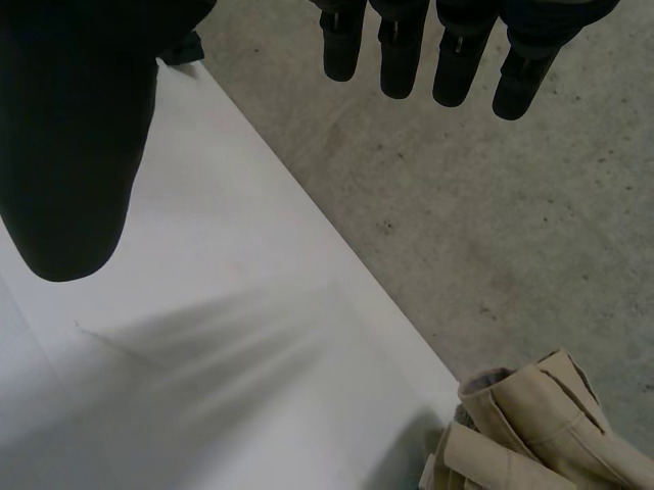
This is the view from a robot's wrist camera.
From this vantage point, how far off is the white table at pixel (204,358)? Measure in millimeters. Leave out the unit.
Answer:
275
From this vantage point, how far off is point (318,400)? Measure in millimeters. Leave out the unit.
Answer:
335
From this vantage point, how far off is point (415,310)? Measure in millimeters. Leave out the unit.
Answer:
674
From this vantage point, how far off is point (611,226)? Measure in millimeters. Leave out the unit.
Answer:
560
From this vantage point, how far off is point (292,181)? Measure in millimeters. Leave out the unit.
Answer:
722
